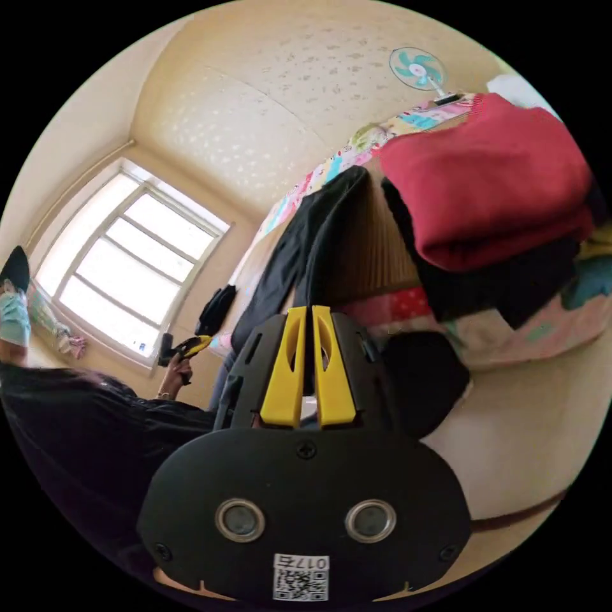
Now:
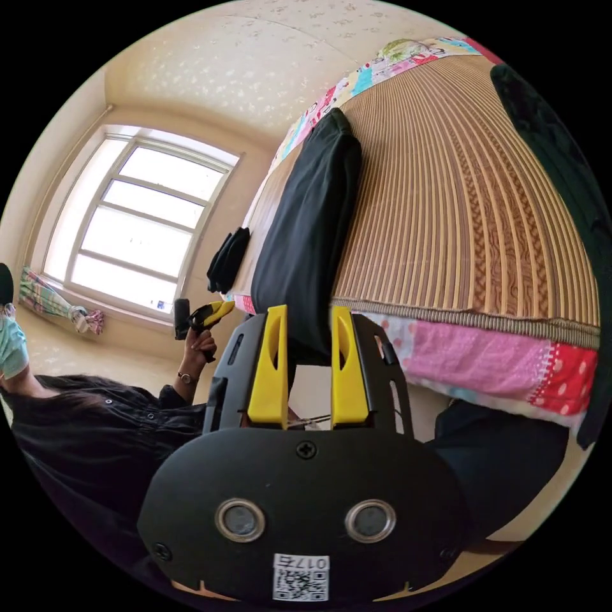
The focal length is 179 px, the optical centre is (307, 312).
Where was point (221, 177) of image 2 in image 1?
[212, 241]
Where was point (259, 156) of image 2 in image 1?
[246, 227]
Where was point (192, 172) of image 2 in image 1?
[187, 230]
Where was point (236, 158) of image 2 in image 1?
[227, 226]
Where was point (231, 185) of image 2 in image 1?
[220, 249]
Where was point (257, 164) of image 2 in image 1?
[243, 234]
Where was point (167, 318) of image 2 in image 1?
[145, 361]
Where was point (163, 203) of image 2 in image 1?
[158, 253]
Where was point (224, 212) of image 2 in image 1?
[210, 272]
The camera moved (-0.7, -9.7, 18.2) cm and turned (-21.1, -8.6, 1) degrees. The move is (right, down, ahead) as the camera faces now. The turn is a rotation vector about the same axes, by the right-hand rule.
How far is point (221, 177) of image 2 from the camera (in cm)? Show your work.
In image 1: (212, 241)
Lens distortion: too large to triangulate
Estimated depth ≈ 152.0 cm
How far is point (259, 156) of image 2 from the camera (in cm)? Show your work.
In image 1: (246, 227)
Lens distortion: too large to triangulate
Estimated depth ≈ 146.2 cm
